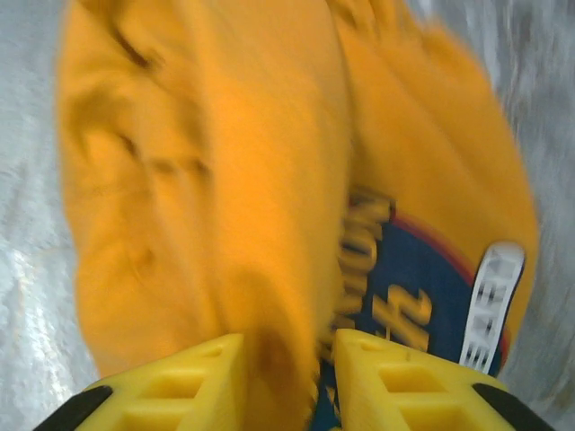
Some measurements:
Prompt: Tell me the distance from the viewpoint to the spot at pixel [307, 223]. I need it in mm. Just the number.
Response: 103

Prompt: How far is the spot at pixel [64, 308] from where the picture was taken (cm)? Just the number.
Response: 17.5

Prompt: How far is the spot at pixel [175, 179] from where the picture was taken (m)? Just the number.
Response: 0.121

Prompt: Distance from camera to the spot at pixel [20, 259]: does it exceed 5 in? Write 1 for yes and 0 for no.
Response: 1

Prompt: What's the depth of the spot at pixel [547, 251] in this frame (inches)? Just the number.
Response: 8.4

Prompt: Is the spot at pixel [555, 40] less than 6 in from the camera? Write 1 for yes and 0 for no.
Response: 0

